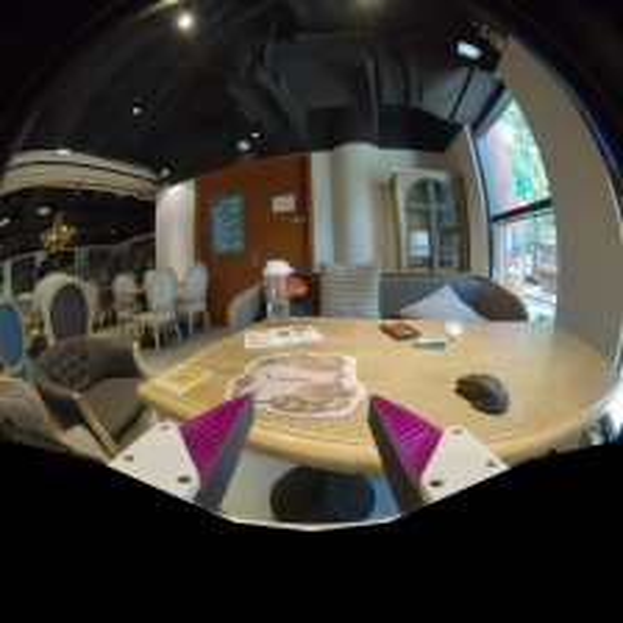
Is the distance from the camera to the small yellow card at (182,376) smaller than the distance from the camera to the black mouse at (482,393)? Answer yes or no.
No
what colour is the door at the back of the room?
the door is reddish brown.
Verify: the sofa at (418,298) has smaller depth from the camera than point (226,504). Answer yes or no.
No
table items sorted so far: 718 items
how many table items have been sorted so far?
718 items have been sorted so far.
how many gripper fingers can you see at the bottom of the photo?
two
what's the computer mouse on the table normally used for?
moving a cursor and clicking
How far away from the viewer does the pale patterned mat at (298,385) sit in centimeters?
In camera coordinates, the pale patterned mat at (298,385) has a depth of 42.7 centimetres.
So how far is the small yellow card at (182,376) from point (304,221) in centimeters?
Going straight from the small yellow card at (182,376) to point (304,221) covers 299.3 centimetres.
